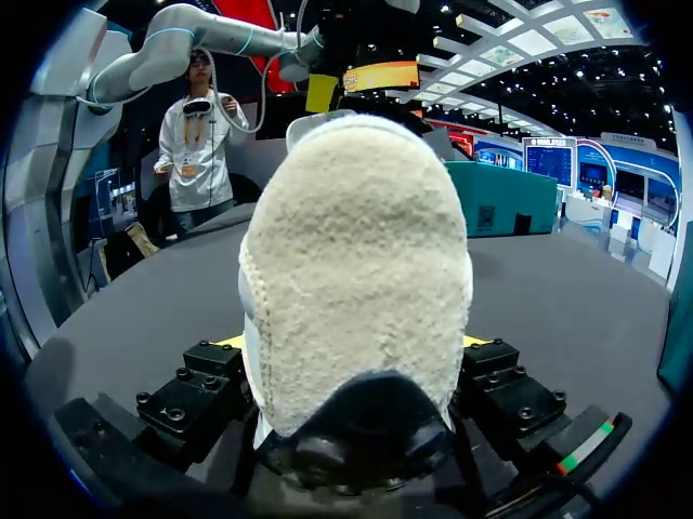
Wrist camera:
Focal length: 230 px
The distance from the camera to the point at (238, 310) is 7 in.
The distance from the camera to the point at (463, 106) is 211 in.
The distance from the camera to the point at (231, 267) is 11 in.
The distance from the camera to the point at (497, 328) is 6 in.
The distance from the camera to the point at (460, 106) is 211 in.
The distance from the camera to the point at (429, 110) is 222 in.
